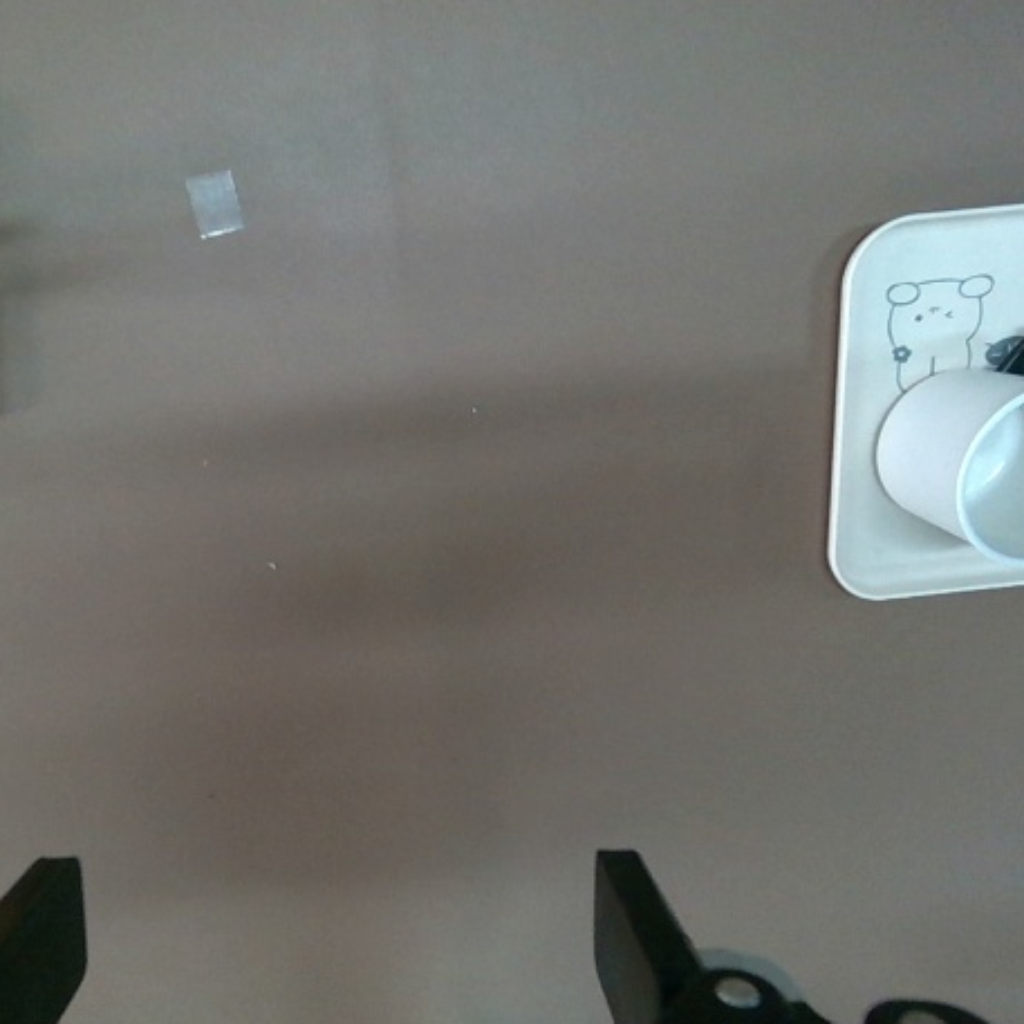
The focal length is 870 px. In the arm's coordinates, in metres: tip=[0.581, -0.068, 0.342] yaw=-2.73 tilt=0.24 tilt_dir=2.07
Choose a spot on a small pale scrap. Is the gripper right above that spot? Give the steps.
Small pale scrap: at (209, 193)
Where the gripper would land: (366, 458)
Offset right in the image ≈ -0.076 m
Offset up in the image ≈ 0.142 m
Image right, in the arm's axes = (cos(yaw), sin(yaw)) = (cos(-2.73), sin(-2.73)) = (-0.916, -0.400)
Image up, in the arm's axes = (-sin(yaw), cos(yaw)) = (0.400, -0.916)
Move = offset right × image right + offset up × image up = -0.076 × (-0.916, -0.400) + 0.142 × (0.400, -0.916) = (0.126, -0.100) m
New position = tip + move = (0.581, -0.068) + (0.126, -0.100) = (0.707, -0.168) m
Distance to move = √(0.126² + (-0.100)²) = 0.161 m
Lined up (within 0.02 m)? 0.161 ≥ 0.02, so no
